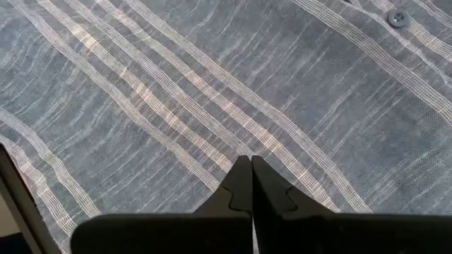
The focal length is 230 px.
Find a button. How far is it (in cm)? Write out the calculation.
Location: (397, 15)
Endpoints: (388, 18), (409, 18)
Size in the image = 409 - 388 = 21 px
True size ~ 1.3 cm
Distance = focal length * true size / size in the image = 230 * 1.3 / 21 = 14.2 cm
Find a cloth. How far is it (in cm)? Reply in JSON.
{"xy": [156, 87], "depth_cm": 18.1}
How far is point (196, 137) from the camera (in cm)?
17.3
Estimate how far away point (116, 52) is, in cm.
18.9
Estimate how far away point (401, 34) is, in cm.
15.2
